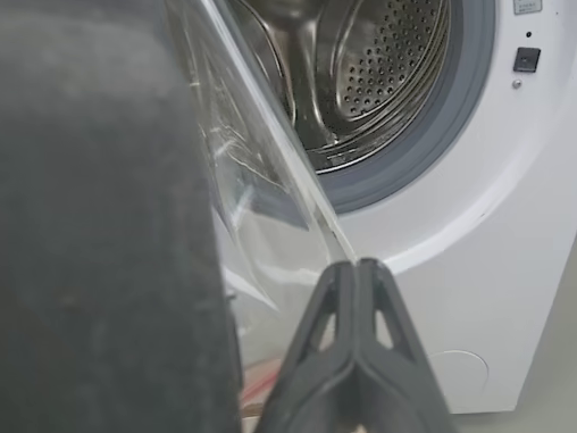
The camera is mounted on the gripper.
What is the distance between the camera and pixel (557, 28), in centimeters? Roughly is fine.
Somewhere near 48 centimeters.
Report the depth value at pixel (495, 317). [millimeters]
I'd say 626 millimeters.
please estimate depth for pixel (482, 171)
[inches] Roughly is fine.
I'd say 22 inches.
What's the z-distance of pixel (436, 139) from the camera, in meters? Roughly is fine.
That's 0.54 meters.
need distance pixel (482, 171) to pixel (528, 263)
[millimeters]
Straight line: 125 millimeters.
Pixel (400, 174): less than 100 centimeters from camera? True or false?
True.
